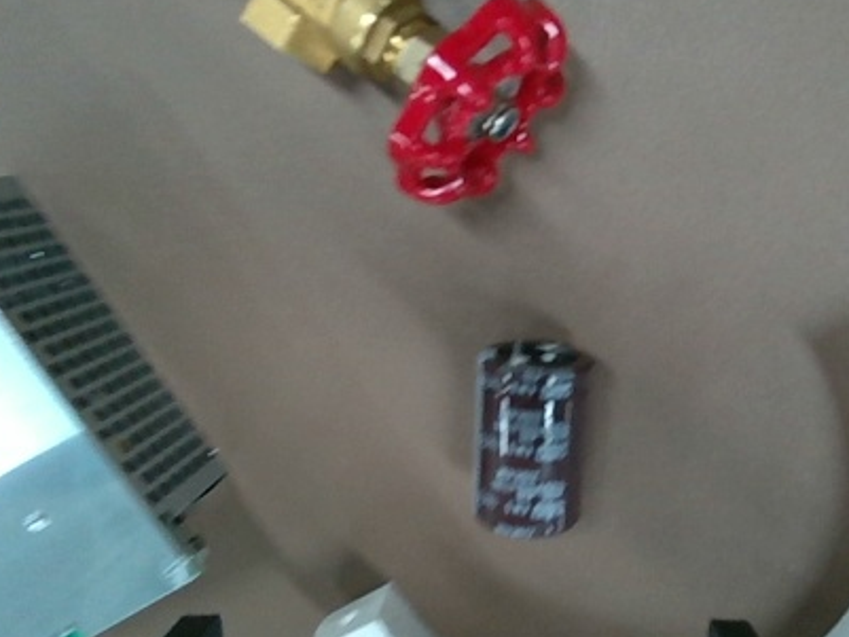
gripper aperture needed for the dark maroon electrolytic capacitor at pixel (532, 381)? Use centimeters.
2.7 cm

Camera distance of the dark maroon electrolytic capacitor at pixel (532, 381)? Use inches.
8.2 in

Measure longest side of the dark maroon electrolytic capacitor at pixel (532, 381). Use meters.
0.051 m

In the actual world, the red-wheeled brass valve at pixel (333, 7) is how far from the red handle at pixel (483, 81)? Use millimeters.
46 mm

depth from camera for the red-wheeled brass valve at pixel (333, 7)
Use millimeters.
187 mm

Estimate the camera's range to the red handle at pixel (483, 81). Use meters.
0.170 m

